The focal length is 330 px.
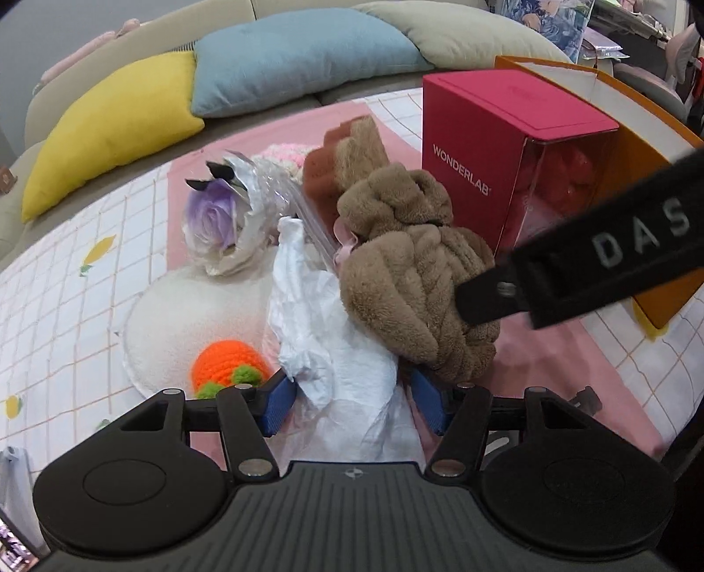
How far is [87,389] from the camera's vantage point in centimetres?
20.9

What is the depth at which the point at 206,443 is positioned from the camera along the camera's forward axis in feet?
0.594

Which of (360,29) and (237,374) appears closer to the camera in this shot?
(237,374)

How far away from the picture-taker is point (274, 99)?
0.468 meters

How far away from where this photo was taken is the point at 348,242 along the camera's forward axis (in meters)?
0.197

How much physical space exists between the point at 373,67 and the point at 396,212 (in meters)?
0.471

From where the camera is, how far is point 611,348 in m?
0.190

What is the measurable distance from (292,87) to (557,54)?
24.83 inches

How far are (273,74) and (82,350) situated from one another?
1.550ft

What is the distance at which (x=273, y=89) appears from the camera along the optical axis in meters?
0.447

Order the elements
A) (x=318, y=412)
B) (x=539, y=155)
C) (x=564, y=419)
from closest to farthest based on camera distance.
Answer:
(x=564, y=419)
(x=318, y=412)
(x=539, y=155)

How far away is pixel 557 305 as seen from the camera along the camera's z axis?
0.201ft

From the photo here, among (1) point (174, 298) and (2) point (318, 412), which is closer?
(2) point (318, 412)

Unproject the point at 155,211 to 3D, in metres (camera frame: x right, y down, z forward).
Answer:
(-0.242, -0.101, 0.340)

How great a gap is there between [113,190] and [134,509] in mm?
570

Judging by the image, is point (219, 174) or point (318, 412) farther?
point (219, 174)

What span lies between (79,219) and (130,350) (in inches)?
15.29

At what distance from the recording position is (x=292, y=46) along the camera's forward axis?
435 millimetres

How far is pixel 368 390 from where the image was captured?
0.135 m

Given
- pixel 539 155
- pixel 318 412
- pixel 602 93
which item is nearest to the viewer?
pixel 318 412

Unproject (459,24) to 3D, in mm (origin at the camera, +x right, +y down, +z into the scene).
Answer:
(217, -555, 477)

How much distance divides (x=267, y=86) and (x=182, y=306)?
42.8 cm

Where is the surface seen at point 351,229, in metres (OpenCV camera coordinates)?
(-0.001, -0.038, 0.190)
